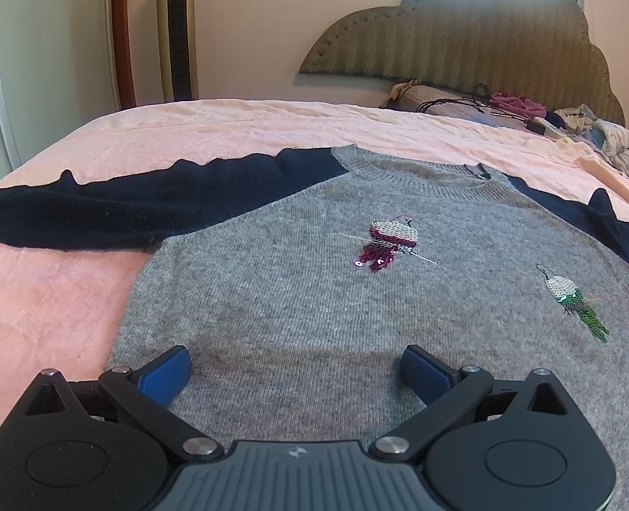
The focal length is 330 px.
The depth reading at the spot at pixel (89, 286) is 15.2 cm.
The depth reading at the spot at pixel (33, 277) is 15.0 cm.
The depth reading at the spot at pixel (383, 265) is 19.3 cm.
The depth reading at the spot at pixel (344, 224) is 22.1 cm.
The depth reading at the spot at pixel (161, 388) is 10.1 cm.
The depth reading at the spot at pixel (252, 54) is 112.0 cm.
